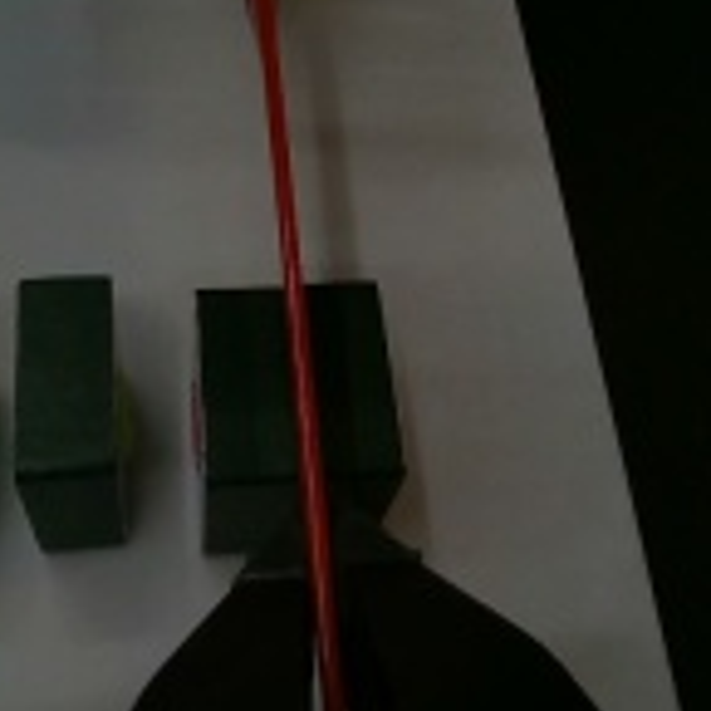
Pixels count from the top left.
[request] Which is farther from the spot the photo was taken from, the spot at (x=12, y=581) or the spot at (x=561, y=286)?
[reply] spot at (x=561, y=286)
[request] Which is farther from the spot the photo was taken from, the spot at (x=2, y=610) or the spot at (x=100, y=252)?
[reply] spot at (x=100, y=252)
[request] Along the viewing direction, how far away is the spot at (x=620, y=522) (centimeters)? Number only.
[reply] 20.6
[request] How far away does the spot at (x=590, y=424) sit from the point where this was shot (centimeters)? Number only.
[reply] 21.4
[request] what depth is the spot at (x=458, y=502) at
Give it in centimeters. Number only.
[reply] 20.0
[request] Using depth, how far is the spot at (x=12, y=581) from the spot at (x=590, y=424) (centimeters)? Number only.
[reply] 15.2
